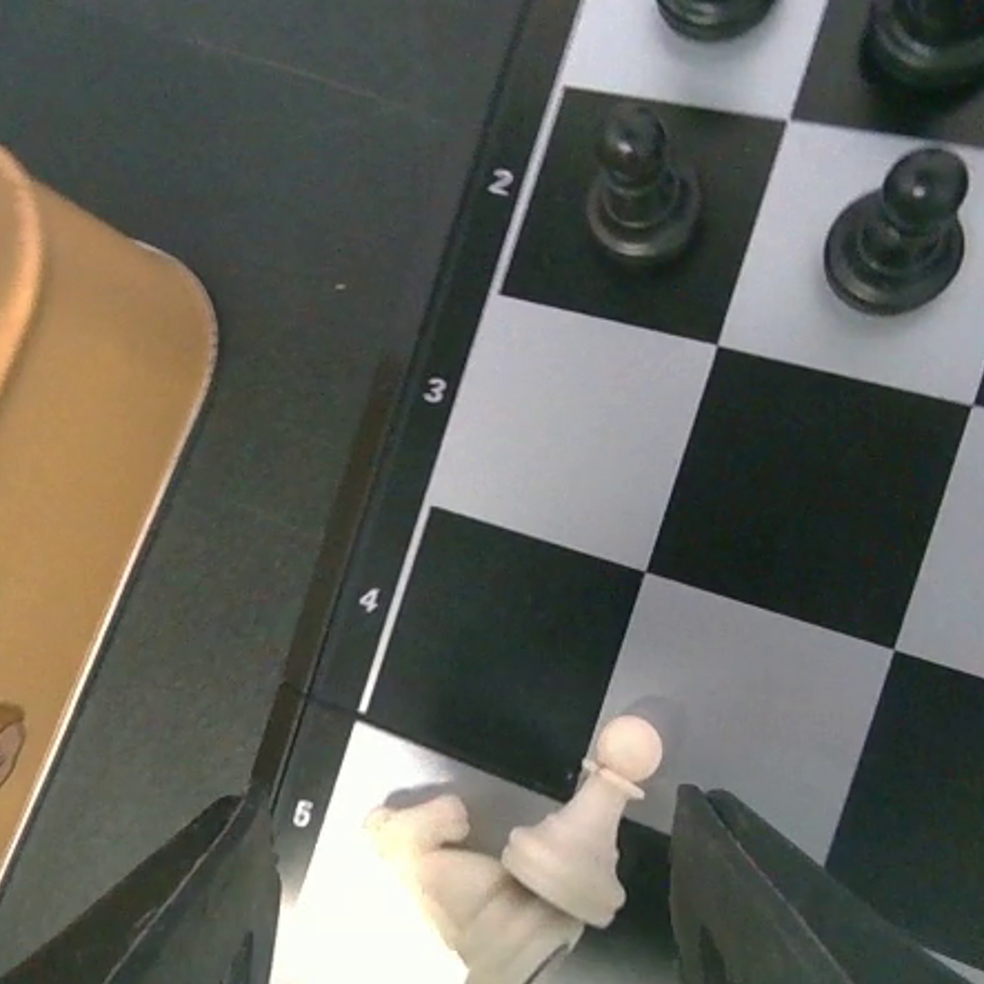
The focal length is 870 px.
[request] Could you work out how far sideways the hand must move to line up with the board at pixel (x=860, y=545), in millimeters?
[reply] right: 48 mm
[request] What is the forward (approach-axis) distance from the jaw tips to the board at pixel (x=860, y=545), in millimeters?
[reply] roughly 26 mm
